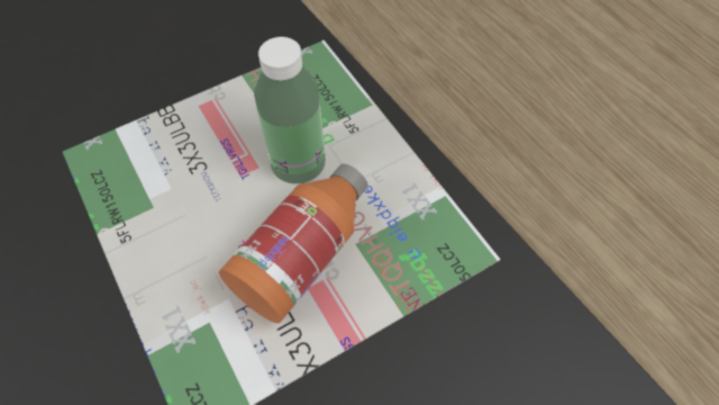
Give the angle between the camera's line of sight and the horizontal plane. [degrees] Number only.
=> 58
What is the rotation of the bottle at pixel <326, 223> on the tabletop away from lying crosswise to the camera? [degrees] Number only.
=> 54
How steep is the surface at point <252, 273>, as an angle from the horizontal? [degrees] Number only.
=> 4
